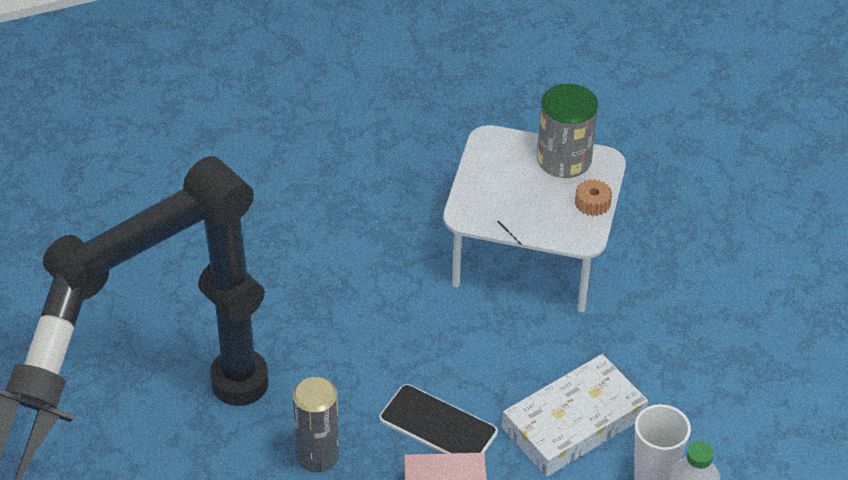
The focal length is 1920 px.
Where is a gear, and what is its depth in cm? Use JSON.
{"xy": [593, 197], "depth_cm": 249.2}
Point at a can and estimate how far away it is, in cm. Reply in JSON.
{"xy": [316, 424], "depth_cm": 230.3}
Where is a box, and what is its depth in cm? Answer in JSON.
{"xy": [573, 414], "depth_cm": 240.3}
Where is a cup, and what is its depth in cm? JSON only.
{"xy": [659, 441], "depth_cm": 235.9}
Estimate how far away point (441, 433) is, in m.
2.415
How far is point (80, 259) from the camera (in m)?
2.295
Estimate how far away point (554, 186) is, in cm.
253.5
